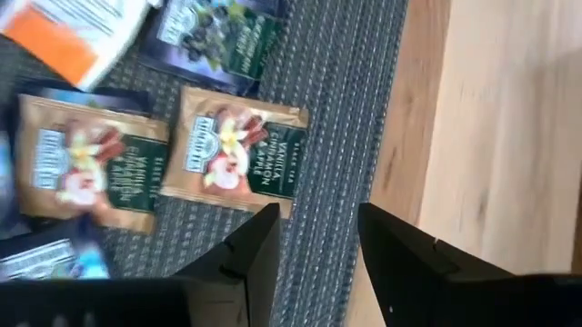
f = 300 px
With the tan sachet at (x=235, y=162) as the reference, is the dark tea packet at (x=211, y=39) down or up on screen?
Answer: up
Is the tan sachet more than 0.1 m wide? Yes or no?
Answer: no
